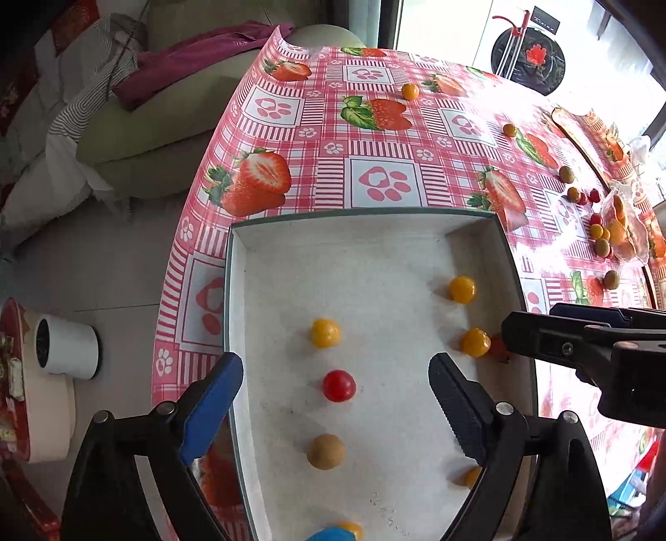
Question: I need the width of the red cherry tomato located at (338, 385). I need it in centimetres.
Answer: Around 2.1 centimetres across.

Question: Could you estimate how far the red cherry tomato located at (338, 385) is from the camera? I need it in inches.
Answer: The camera is 6.0 inches from the red cherry tomato located at (338, 385).

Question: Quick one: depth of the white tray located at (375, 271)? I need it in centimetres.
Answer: Approximately 19.4 centimetres.

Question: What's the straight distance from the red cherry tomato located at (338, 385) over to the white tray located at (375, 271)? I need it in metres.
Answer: 0.089 metres or so.

